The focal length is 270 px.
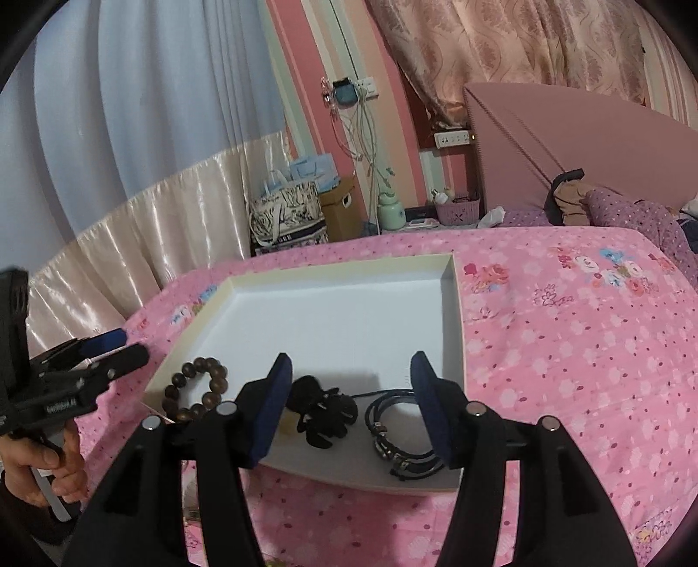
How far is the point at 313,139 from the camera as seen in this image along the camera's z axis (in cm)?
105.8

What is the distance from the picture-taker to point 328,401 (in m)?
0.170

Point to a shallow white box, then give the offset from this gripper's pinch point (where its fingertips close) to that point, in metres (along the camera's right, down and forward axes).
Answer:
[349, 314], offset (-0.001, -0.006, 0.169)

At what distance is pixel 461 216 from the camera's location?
1.005 metres

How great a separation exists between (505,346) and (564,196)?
938 millimetres

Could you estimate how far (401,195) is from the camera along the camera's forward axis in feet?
3.691

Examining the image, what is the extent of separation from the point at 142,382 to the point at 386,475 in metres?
0.353

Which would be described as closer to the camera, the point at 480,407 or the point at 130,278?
the point at 480,407

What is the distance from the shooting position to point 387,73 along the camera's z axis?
0.806 m

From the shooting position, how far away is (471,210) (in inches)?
38.54

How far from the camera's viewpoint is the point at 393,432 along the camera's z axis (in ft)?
0.583

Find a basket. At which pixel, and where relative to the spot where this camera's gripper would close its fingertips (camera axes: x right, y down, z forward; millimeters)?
(458, 209), offset (443, -350, 865)

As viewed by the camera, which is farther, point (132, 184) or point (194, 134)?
point (194, 134)

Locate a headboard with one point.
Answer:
(588,144)

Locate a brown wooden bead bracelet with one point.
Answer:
(196, 387)

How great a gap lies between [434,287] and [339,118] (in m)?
0.995

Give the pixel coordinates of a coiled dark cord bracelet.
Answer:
(402, 431)

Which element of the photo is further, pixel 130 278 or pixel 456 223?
pixel 456 223

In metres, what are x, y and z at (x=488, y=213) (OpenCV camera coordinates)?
(0.532, -0.281, 0.901)

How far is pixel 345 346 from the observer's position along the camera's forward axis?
0.859 ft

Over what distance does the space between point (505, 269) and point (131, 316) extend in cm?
70.0

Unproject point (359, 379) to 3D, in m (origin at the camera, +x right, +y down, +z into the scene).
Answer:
(0.009, 0.081, 0.226)
